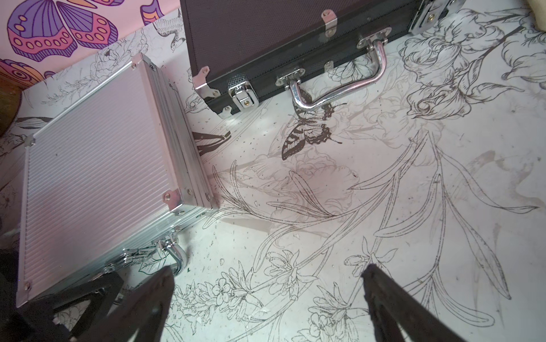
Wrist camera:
In this camera frame, the fingers aim at the large black case at column 260, row 46 once they move up.
In this camera frame, the fingers aim at the latch at column 241, row 91 once they move up.
Compared with the jaws, the latch at column 241, row 91 is off to the left.
The lateral move that lines the hand up with the silver case at column 114, row 153 is 18 cm to the left.
The left-right offset of the large black case at column 260, row 46 with respect to the end effector is 1 cm to the left.
